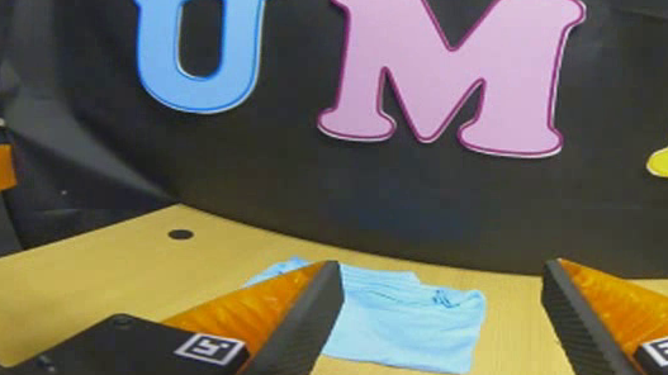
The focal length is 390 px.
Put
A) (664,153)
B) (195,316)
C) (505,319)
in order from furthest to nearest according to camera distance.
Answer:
(505,319) > (664,153) > (195,316)

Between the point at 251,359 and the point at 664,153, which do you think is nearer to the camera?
the point at 251,359

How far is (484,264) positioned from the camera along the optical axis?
0.65 meters

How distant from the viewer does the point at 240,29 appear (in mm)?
601

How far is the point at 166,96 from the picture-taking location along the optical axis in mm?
739

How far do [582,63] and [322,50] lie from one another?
38.6 centimetres

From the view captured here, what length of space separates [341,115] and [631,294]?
536mm

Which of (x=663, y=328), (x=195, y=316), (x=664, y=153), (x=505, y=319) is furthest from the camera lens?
(x=505, y=319)

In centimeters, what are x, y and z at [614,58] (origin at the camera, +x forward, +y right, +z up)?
(38.7, 37.2, 19.0)

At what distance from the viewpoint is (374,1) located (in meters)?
0.48

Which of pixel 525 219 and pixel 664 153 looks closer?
pixel 664 153

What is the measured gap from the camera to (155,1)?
64.3cm

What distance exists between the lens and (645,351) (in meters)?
0.06

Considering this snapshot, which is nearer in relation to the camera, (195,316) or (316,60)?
(195,316)

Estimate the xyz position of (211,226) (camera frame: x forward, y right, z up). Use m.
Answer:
(0.879, -0.302, -0.113)

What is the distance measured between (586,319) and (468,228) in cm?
55.0

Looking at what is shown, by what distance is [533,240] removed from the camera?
584 millimetres

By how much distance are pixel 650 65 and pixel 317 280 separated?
21.15 inches

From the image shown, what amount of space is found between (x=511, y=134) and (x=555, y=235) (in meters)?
0.22

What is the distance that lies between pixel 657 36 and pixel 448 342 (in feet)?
1.97

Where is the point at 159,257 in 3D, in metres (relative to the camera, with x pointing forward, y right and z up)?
(0.710, -0.376, -0.178)

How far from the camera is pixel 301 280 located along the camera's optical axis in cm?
14.4

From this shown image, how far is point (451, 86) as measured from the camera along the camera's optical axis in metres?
0.50
